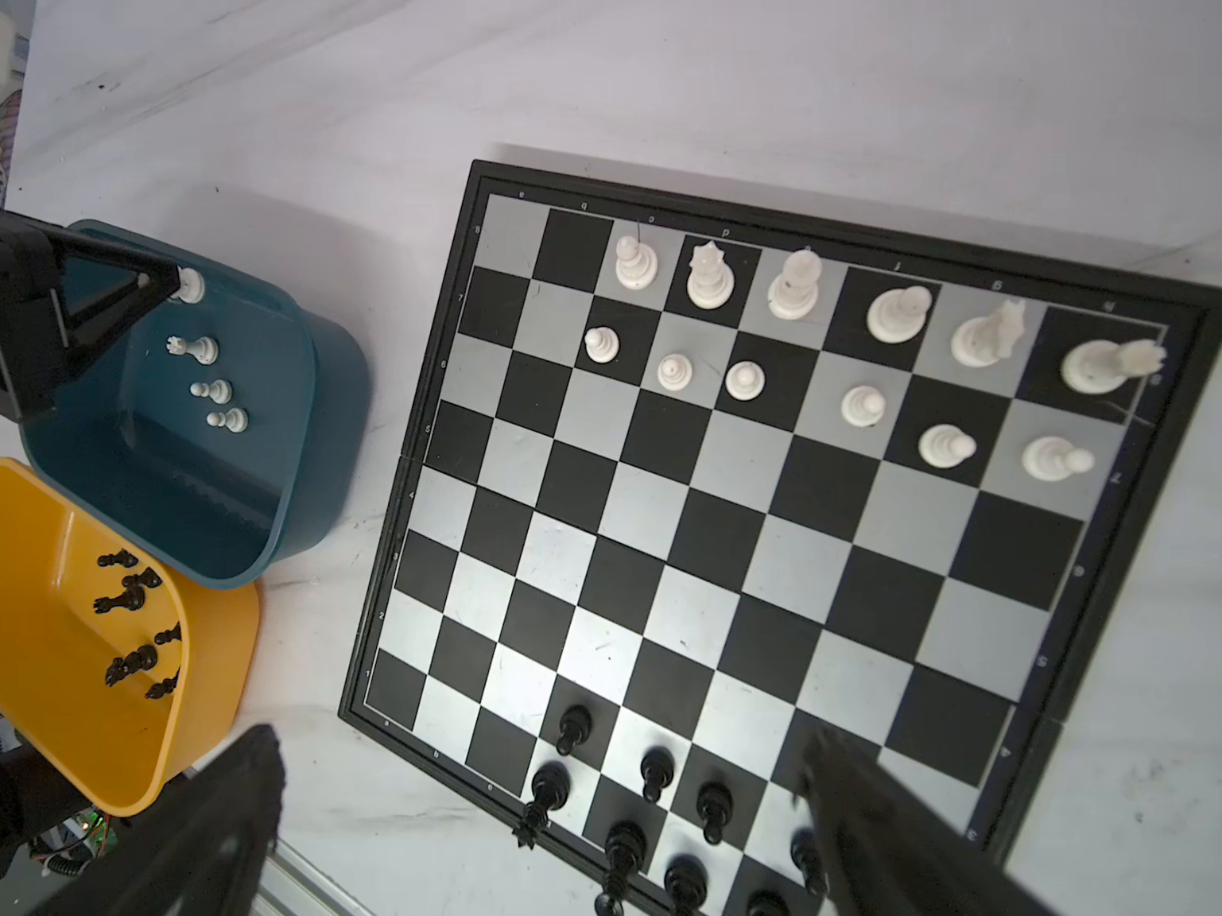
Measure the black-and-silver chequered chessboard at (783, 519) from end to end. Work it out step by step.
Actual size ≈ 27.9 cm
Edges: (701, 860), (855, 226)
Size in pixels = √((855 − 701)² + (860 − 226)²) = 652 px
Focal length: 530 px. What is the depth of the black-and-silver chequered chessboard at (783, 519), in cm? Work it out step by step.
Distance = focal length × actual size / size in pixels = 530 × 27.9 / 652 = 22.7 cm
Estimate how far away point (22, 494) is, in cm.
40.5
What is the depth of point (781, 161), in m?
0.257
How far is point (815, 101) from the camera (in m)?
0.251
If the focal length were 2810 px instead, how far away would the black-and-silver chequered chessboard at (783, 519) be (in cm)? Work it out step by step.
Distance = focal length × actual size / size in pixels = 2810 × 27.9 / 652 = 120.2 cm
